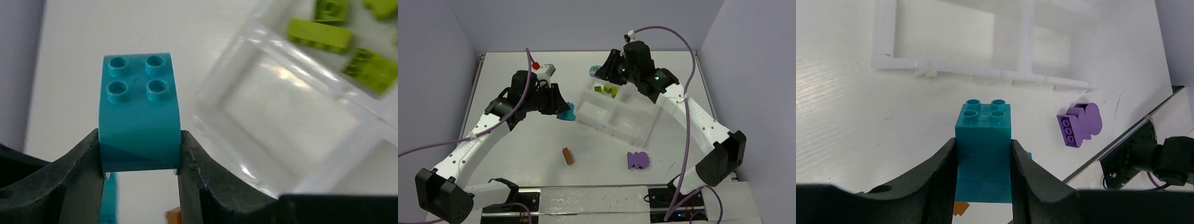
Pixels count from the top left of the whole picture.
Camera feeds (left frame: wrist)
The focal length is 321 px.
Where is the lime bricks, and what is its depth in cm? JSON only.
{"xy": [331, 34], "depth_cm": 32.5}
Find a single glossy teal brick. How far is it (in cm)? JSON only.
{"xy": [138, 100], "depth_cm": 13.4}
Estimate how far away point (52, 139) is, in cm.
67.8
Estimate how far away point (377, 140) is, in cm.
25.8
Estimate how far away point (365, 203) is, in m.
0.03
